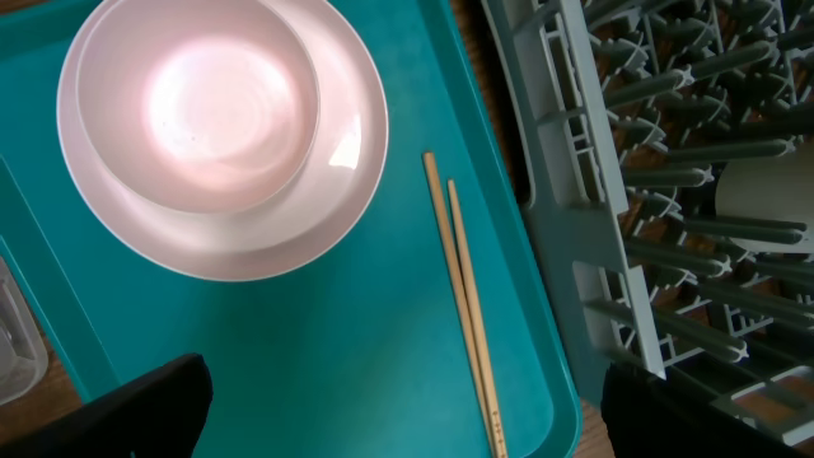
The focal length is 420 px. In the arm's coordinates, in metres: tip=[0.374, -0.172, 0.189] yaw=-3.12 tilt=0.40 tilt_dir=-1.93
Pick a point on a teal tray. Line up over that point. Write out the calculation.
Teal tray: pixel (328, 342)
Where the gripper would land: (363, 255)
Error right in the image ≈ -0.023 m
Error up in the image ≈ -0.062 m
Image right, in the arm's axes = (cos(yaw), sin(yaw)) = (cos(-3.12), sin(-3.12)) = (-1.000, -0.022)
Image up, in the arm's axes = (-sin(yaw), cos(yaw)) = (0.022, -1.000)
Move = error right * image right + error up * image up = -0.023 * (-1.000, -0.022) + (-0.062) * (0.022, -1.000) = (0.022, 0.063) m
New position = tip + move = (0.374, -0.172) + (0.022, 0.063) = (0.396, -0.109) m
Length of the move = sqrt(0.022^2 + 0.063^2) = 0.067 m
Lined up already (within 0.02 m)? 0.067 >= 0.02, so no
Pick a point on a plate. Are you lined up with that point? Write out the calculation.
Plate: pixel (252, 243)
Where the gripper would land: (363, 255)
Error right in the image ≈ -0.072 m
Error up in the image ≈ 0.009 m
Image right, in the arm's axes = (cos(yaw), sin(yaw)) = (cos(-3.12), sin(-3.12)) = (-1.000, -0.022)
Image up, in the arm's axes = (-sin(yaw), cos(yaw)) = (0.022, -1.000)
Move = error right * image right + error up * image up = -0.072 * (-1.000, -0.022) + 0.009 * (0.022, -1.000) = (0.072, -0.007) m
New position = tip + move = (0.374, -0.172) + (0.072, -0.007) = (0.446, -0.179) m
Length of the move = sqrt(0.072^2 + (-0.007)^2) = 0.072 m
Lined up (within 0.02 m)? 0.072 >= 0.02, so no
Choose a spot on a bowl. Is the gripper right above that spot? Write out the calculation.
Bowl: pixel (199, 89)
Where the gripper would land: (363, 255)
Error right in the image ≈ -0.101 m
Error up in the image ≈ 0.104 m
Image right, in the arm's axes = (cos(yaw), sin(yaw)) = (cos(-3.12), sin(-3.12)) = (-1.000, -0.022)
Image up, in the arm's axes = (-sin(yaw), cos(yaw)) = (0.022, -1.000)
Move = error right * image right + error up * image up = -0.101 * (-1.000, -0.022) + 0.104 * (0.022, -1.000) = (0.103, -0.102) m
New position = tip + move = (0.374, -0.172) + (0.103, -0.102) = (0.477, -0.274) m
Length of the move = sqrt(0.103^2 + (-0.102)^2) = 0.145 m
Lined up (within 0.02 m)? 0.145 >= 0.02, so no
